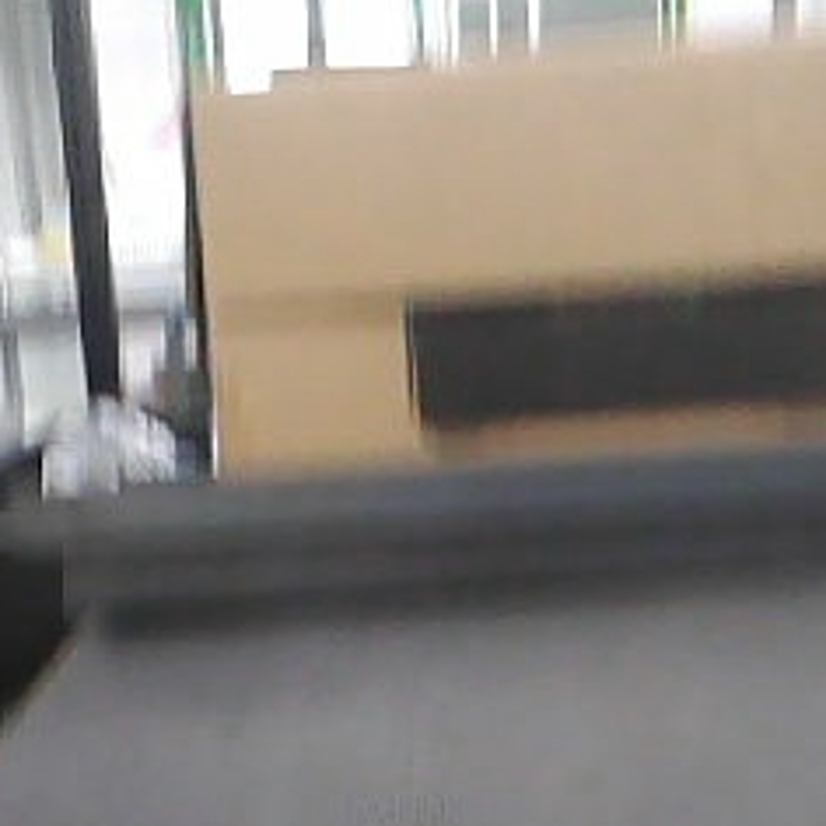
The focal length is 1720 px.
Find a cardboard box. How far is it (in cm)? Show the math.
Position in the image: (656, 194)
Opposite edges: (614, 50), (647, 444)
Span in pixels = sqrt((647 - 614)^2 + (444 - 50)^2) = 395 px
Real span: about 21.6 cm
Distance from the camera = focal length * real span / span in pixels = 1720 * 21.6 / 395 = 94.1 cm
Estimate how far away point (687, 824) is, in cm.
63.4
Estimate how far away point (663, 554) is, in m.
0.954
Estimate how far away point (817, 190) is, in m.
0.930
